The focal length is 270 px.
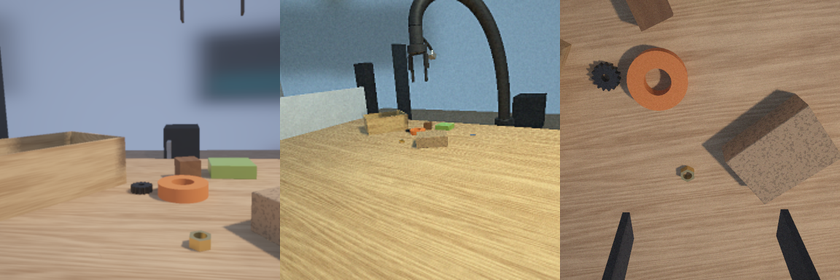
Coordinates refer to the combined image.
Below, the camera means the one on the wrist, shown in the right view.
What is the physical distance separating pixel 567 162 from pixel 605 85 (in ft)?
0.442

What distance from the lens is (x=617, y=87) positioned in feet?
1.087

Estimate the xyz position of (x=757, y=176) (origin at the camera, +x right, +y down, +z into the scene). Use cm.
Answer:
(7.5, 4.8, 35.7)

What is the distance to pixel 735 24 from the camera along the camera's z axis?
0.306 meters

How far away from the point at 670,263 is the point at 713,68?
1.167 feet

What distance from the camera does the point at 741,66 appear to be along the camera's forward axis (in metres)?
0.329

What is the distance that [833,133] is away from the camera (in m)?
0.382

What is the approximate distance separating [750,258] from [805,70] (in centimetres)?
34.3

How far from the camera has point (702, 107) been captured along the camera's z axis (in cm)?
35.1

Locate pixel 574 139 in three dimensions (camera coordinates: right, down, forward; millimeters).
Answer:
(-169, 0, 361)

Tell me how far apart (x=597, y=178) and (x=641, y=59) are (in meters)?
0.194

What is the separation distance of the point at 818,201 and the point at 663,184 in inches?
9.74

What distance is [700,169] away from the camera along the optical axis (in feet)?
1.300

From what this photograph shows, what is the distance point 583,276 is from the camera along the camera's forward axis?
49.5cm

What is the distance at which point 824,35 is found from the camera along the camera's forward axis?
31.8cm

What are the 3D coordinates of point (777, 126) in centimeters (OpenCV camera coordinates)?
(9.2, -1.5, 32.5)

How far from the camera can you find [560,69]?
305mm
